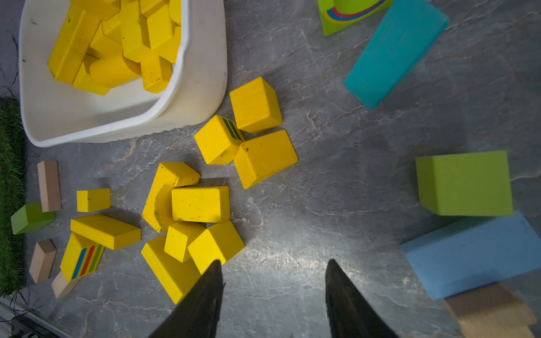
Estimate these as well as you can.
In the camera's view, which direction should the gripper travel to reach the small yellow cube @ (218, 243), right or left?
Left
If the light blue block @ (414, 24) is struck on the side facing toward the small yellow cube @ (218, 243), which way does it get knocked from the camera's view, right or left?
Right
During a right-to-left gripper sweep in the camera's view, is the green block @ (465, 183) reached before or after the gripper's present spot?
Before
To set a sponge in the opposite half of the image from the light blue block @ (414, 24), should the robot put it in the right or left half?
Left
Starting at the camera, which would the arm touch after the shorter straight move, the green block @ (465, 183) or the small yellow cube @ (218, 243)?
The green block
